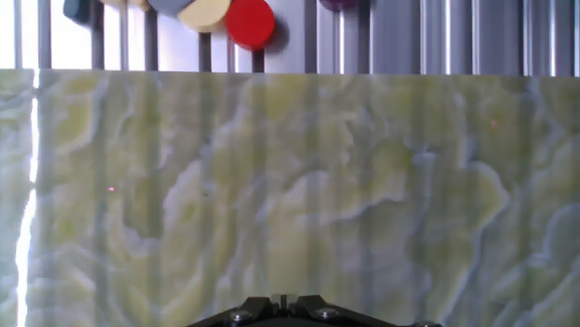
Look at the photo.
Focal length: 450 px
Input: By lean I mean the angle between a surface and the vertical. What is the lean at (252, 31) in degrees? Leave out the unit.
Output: 87
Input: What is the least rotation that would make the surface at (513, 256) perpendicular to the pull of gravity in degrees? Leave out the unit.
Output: 0
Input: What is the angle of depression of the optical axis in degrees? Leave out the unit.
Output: 88
